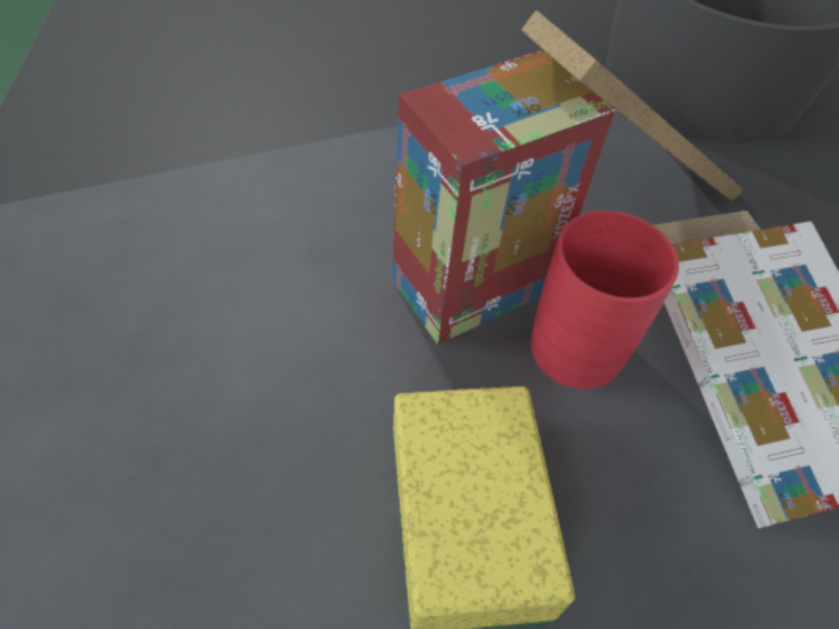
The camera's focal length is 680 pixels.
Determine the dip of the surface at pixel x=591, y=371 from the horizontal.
87 degrees.

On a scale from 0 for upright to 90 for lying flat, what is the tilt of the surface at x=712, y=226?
90 degrees.

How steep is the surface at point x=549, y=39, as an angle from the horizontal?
50 degrees.

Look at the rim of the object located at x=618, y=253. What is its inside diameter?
2in.

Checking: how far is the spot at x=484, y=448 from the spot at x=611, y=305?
3in.

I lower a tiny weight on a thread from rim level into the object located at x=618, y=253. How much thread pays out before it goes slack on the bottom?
3in.

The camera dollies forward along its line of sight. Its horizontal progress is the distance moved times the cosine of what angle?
53 degrees.

